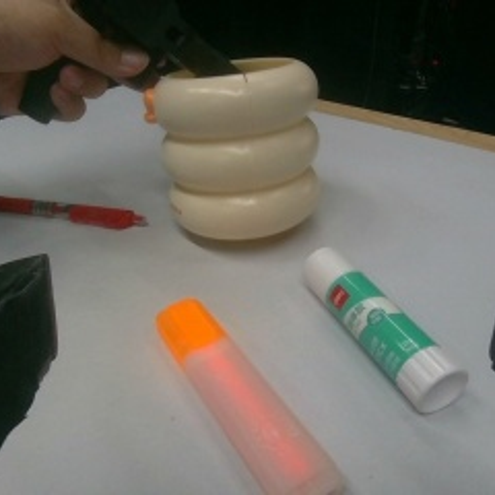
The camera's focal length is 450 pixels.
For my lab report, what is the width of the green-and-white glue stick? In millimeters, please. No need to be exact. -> 25
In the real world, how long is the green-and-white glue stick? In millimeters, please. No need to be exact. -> 98
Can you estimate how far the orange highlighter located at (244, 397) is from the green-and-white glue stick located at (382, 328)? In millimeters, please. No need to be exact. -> 69
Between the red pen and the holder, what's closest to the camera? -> holder
